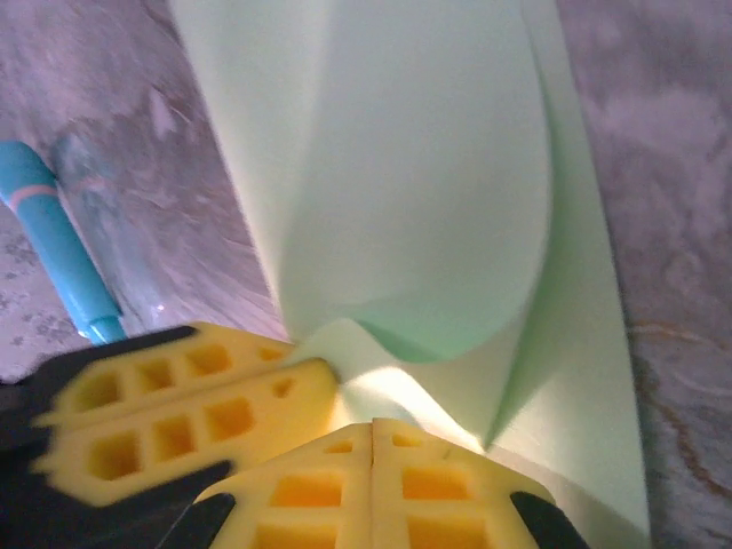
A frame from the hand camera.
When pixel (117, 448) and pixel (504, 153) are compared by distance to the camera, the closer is pixel (504, 153).
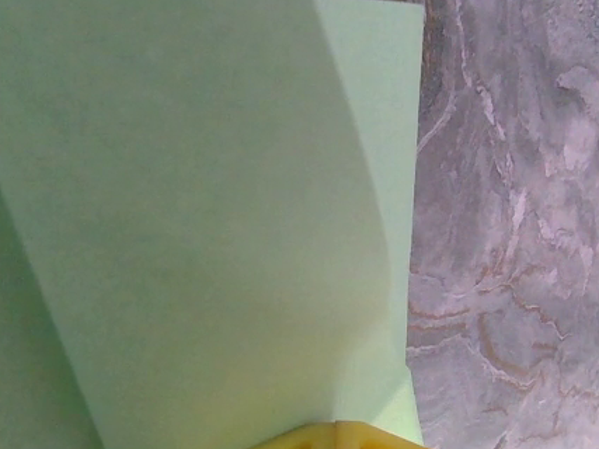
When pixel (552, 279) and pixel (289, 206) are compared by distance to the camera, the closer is pixel (289, 206).
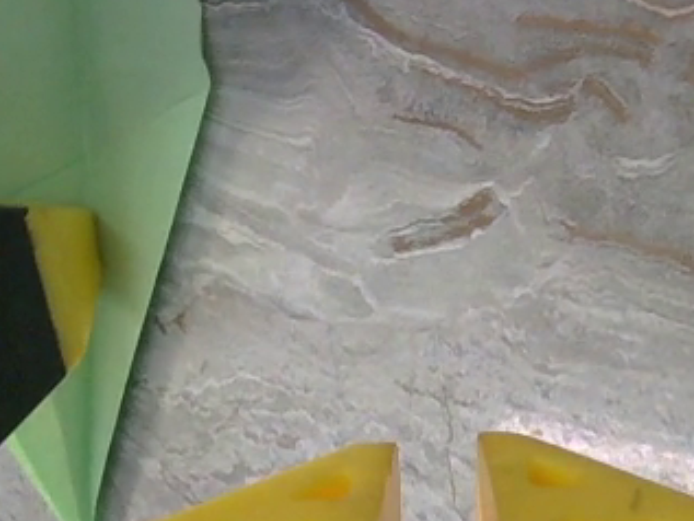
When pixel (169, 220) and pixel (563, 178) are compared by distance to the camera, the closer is pixel (563, 178).
